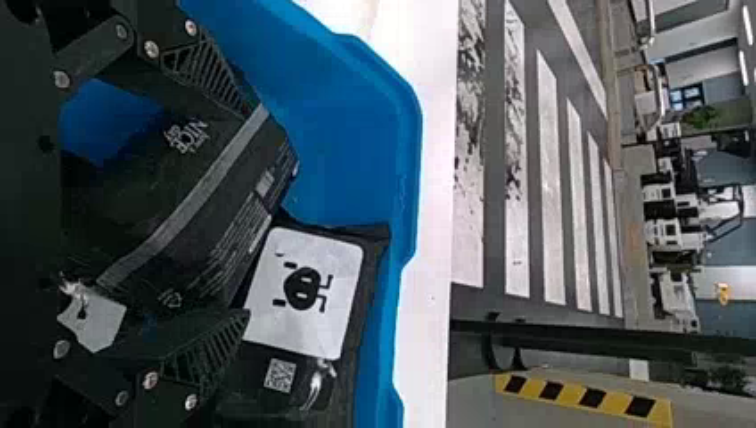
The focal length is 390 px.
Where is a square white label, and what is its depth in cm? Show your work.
Position in the image: (300, 296)
Edge pixels: (287, 350), (315, 236)
Size in pixels = √((315 − 287)² + (350 − 236)²) = 117 px
Physical size ≈ 5.9 cm
Depth = focal length × physical size / size in pixels = 390 × 5.9 / 117 = 19.7 cm
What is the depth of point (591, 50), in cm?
549.3
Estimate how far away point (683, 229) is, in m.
6.83
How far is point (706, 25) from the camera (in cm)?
674.8
